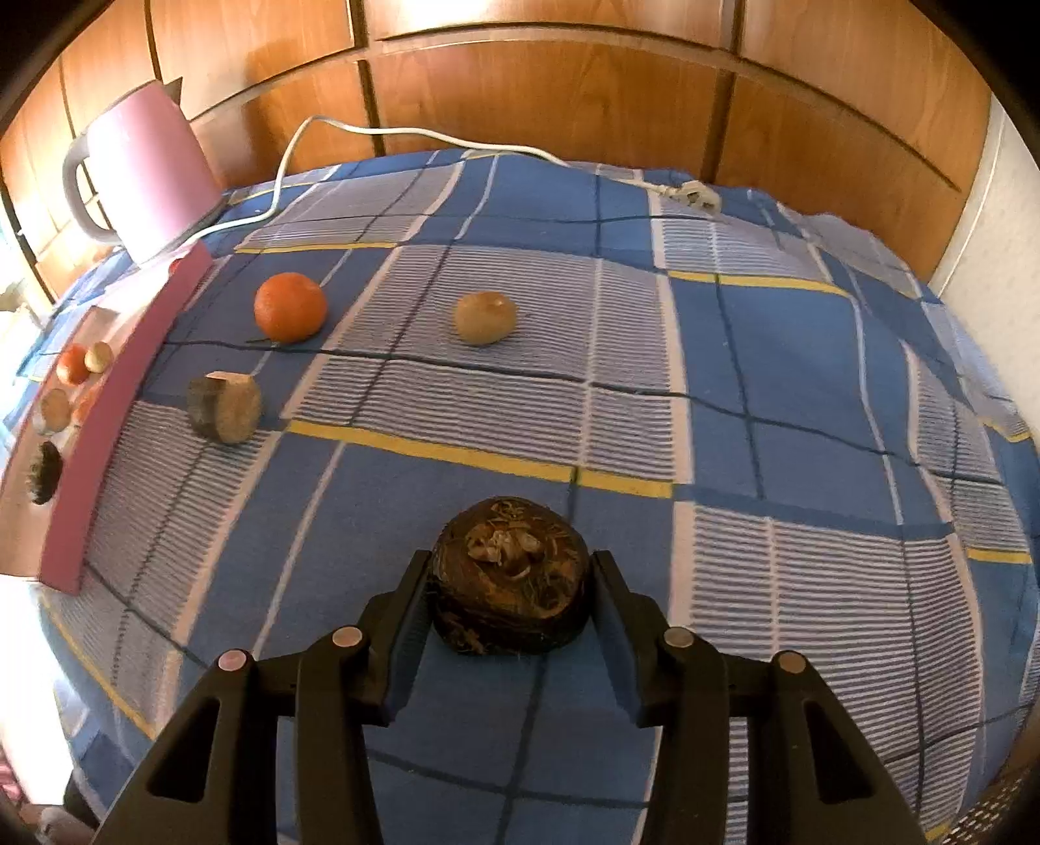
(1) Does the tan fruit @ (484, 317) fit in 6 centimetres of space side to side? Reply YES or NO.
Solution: YES
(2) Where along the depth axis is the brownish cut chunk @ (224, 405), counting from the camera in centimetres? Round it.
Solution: 13 centimetres
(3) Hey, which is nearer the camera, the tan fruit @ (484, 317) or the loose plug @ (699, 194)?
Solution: The tan fruit
